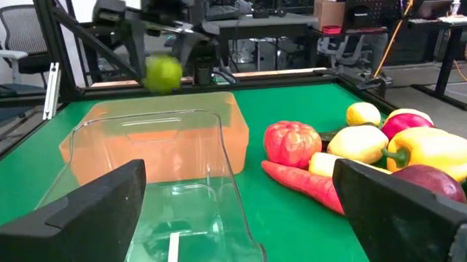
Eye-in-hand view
- Does nudging the red tomato at x=293, y=142 toward the right edge of the picture mean closing in on the dark red apple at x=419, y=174 sideways?
- Yes
- If the red tomato at x=293, y=142 slides right in the image, does the sideways gap between it and the dark red apple get smaller?
- Yes
- If the hand sits mid-frame, which side of it, left or right, has less room to spare because of the yellow pepper at x=423, y=145?
- Right
- Taking x to grow rightward, would the offset dx = x_centre - x_object for the yellow pepper at x=423, y=145 be negative or positive?
- Negative
